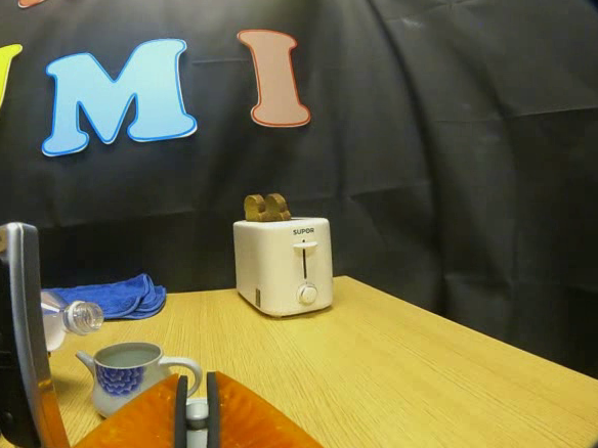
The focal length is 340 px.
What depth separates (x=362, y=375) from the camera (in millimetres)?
293

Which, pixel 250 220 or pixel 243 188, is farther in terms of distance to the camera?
pixel 243 188

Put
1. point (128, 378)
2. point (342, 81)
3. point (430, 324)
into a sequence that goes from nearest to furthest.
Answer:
1. point (128, 378)
2. point (430, 324)
3. point (342, 81)

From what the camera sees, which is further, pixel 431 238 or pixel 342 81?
pixel 342 81

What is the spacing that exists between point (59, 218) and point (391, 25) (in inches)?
41.33

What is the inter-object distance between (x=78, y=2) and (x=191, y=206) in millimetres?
826

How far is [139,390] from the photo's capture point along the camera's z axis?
7.87 inches

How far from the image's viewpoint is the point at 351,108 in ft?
2.679

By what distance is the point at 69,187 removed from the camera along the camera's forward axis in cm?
58.7

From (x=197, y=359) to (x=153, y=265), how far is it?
0.383 m

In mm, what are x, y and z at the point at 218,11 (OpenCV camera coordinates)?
(-163, -684, 728)

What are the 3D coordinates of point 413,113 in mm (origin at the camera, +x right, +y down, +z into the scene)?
(307, -307, 754)

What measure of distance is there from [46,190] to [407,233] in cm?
84.7

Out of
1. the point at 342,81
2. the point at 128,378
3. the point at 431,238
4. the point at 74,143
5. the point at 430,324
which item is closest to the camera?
the point at 128,378

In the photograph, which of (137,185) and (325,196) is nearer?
(137,185)

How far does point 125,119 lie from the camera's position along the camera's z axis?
2.068 feet

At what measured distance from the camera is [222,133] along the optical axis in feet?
2.307

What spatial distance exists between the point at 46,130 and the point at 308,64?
696 mm

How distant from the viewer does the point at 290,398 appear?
0.255 metres

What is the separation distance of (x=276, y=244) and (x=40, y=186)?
1.836ft

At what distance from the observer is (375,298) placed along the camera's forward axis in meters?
0.575

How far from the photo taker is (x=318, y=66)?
799 millimetres

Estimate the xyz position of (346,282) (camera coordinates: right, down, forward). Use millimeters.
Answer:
(109, 143, 709)
